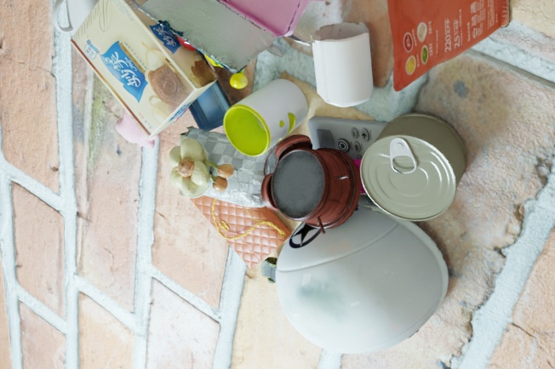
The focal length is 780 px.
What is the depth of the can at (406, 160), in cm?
104.0
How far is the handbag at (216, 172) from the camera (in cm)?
121.6
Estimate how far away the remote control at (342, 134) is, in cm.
113.4
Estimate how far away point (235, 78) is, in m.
1.087
